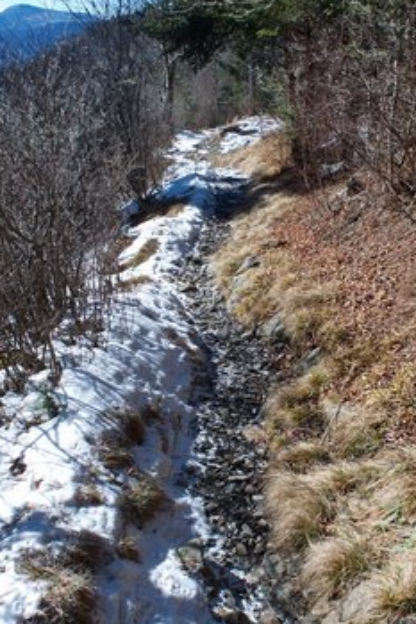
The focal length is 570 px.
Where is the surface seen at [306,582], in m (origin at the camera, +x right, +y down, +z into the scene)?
(0.59, 1.62, 3.39)

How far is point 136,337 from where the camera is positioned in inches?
234

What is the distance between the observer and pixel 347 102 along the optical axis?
733cm

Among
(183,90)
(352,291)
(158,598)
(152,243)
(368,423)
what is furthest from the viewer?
(183,90)

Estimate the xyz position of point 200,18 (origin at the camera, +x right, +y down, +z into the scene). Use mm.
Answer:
(-119, -5753, 11100)

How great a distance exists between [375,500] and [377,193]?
4.83m

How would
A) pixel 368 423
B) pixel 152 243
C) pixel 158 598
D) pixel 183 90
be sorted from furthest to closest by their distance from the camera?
pixel 183 90, pixel 152 243, pixel 368 423, pixel 158 598

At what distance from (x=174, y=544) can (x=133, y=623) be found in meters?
0.68

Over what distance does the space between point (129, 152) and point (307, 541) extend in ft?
37.1

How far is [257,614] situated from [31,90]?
8.31 meters

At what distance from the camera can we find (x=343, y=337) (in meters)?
5.24

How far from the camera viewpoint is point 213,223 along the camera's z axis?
36.6 ft

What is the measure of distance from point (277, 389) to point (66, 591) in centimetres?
275

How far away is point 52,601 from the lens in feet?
9.61

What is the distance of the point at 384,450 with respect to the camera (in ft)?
12.4

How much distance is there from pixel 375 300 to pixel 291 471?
7.13 ft

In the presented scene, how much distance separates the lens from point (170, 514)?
400 cm

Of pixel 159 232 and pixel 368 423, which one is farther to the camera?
pixel 159 232

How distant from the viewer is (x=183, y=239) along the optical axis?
1010 cm

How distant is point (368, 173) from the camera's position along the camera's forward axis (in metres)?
7.61

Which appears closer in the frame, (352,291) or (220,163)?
(352,291)

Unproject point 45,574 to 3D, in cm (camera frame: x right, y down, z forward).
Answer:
(-84, 137, 309)

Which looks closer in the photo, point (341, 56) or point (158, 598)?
point (158, 598)
